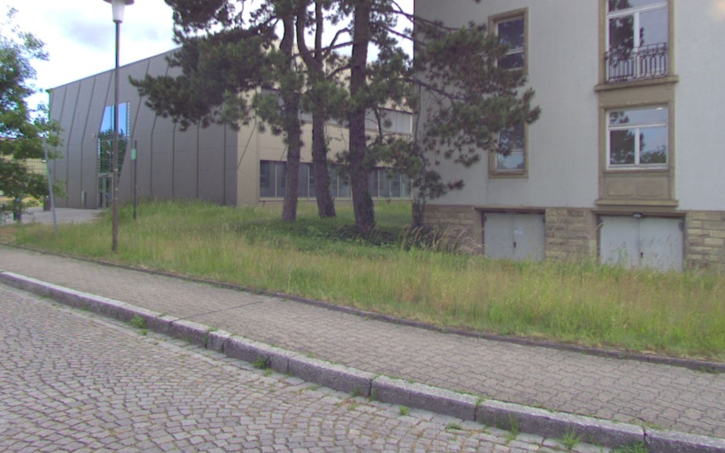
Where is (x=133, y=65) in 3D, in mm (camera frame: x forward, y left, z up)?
(38629, 15652, 10651)

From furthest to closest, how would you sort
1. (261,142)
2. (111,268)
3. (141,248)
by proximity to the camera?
1. (261,142)
2. (141,248)
3. (111,268)

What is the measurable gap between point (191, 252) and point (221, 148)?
826 inches

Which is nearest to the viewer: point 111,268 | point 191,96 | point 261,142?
point 111,268

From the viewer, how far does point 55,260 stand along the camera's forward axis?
40.6 feet

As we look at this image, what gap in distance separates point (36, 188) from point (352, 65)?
501 inches

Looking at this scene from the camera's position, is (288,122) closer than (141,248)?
No

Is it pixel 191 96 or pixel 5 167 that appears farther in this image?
pixel 5 167

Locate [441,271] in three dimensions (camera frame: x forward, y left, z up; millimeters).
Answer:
(8435, -1142, -619)

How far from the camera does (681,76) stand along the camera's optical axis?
16335 millimetres

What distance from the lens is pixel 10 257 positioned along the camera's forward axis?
12.9 metres

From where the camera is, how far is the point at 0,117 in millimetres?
19592

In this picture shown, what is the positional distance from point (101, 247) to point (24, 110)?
9.84m

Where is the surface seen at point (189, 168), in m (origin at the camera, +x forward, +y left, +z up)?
(33.89, 10.21, 3.34)

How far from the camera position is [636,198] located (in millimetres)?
17309

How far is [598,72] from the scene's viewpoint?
58.6 feet

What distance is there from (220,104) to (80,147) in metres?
33.5

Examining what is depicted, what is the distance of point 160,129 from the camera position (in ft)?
119

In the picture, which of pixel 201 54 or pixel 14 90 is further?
pixel 14 90

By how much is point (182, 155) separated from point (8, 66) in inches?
557

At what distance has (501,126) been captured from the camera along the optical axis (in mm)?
14393

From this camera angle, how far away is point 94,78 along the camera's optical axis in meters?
42.5

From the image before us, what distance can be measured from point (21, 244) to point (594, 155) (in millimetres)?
16669
